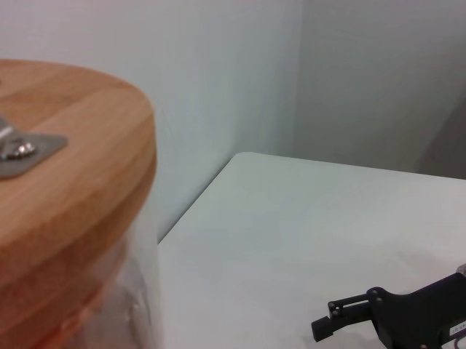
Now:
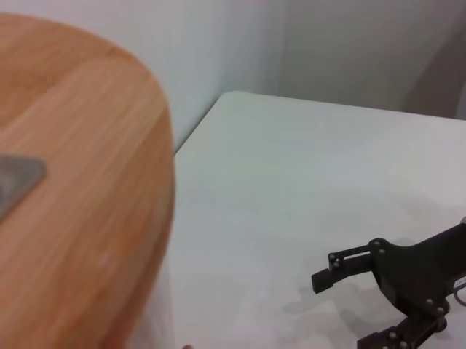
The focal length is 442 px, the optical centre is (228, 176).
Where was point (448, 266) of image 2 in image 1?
[443, 314]
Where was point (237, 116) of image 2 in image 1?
[248, 175]
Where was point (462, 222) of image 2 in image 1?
[457, 271]
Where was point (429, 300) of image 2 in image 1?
[423, 346]
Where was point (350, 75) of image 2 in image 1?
[361, 138]
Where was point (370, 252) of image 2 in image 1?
[368, 301]
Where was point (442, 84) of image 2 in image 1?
[452, 147]
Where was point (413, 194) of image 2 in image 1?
[419, 250]
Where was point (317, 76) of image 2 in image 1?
[329, 140]
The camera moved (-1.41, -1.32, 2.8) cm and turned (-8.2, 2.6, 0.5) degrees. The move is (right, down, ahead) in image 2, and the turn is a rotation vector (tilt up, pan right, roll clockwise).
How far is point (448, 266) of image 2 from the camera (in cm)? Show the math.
Match in image 1: (443, 314)
Lens distortion: small
Corrected for the turn = (443, 314) rotated by (8.2, -2.6, -0.5) degrees = (413, 243)
Disparity in x = 413 − 448 = -35 px
Pixels from centre = 413 − 228 = 185 px
Depth = (focal length × move right − pixels from centre × move ahead) ÷ disparity = (442 × (-1.41) − 185 × 2.8) ÷ (-35) = (-623.22 − 518) ÷ (-35) = -1141.22 ÷ (-35) = 32.6 cm
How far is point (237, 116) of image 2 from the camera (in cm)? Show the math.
Match in image 1: (248, 175)
Lens distortion: small
Corrected for the turn = (248, 175) rotated by (8.2, -2.6, -0.5) degrees = (228, 111)
Disparity in x = 228 − 237 = -9 px, too small to triangulate
Estimated depth ≈ 73.3 cm
